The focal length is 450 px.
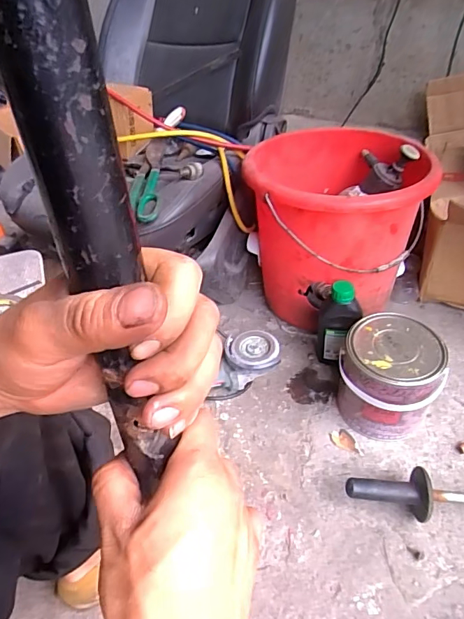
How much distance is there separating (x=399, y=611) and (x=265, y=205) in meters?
0.647

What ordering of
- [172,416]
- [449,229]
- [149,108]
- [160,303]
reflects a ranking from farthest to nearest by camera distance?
1. [149,108]
2. [449,229]
3. [172,416]
4. [160,303]

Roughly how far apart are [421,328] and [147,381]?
2.178 ft

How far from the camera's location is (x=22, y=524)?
37.7 cm

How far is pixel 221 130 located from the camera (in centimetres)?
111.0

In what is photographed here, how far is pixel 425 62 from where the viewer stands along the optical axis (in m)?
1.132

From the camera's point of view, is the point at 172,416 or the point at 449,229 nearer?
the point at 172,416

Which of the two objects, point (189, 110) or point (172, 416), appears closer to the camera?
point (172, 416)

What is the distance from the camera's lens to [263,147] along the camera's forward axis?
93.0 cm

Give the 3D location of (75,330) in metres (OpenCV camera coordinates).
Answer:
(-0.057, 0.008, 0.165)

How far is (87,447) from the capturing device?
0.445 m

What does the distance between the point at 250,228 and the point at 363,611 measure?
73.4 cm

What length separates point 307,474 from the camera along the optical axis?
29.35 inches

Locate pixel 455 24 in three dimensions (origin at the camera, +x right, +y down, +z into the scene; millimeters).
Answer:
(516, -656, 1041)

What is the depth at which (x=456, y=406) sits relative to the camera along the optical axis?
0.819 metres

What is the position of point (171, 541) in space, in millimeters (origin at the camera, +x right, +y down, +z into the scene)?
(-27, 103, 201)

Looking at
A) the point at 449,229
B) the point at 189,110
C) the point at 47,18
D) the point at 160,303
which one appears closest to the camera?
the point at 47,18

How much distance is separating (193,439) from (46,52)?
0.183 meters

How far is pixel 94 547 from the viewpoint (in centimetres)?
44.7

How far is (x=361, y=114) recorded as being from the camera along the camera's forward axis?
1.309m

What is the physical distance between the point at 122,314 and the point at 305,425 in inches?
28.07

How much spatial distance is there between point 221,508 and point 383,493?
52.9 centimetres

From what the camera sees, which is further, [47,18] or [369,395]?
[369,395]
